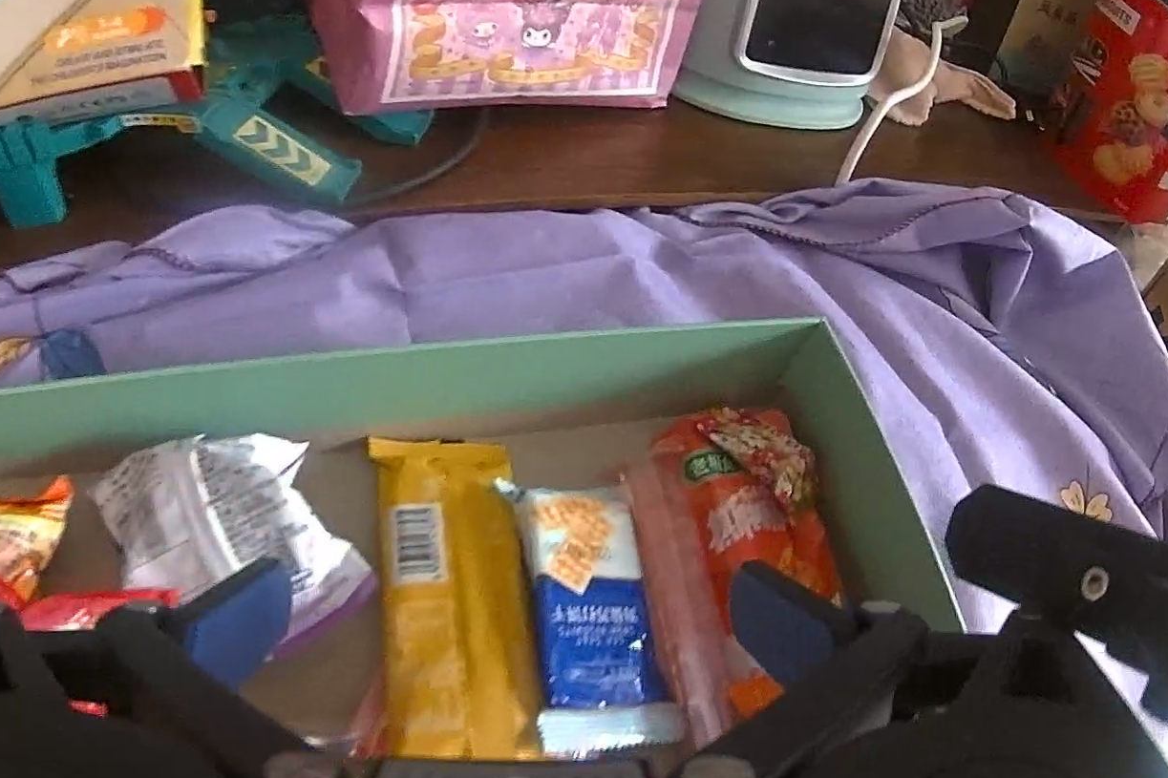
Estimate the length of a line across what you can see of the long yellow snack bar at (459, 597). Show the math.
True span ~ 4.5 cm
Edges: (384, 602), (526, 593)
Apparent span = sqrt((526 - 384)**2 + (602 - 593)**2) = 142 px
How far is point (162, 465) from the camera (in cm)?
21.6
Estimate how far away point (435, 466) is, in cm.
25.5
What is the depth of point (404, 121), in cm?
37.6
